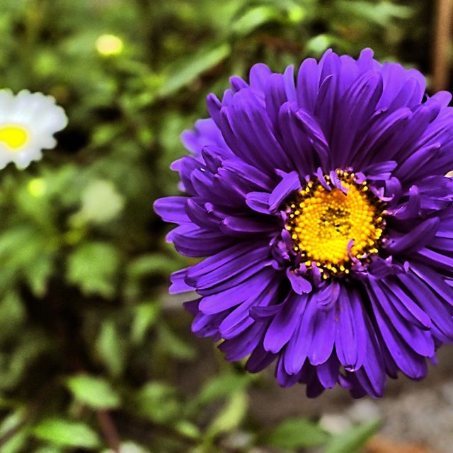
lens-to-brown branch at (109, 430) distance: 36.3 cm
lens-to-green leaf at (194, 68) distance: 36.8 cm
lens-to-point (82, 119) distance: 44.9 cm
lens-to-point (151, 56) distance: 45.3 cm
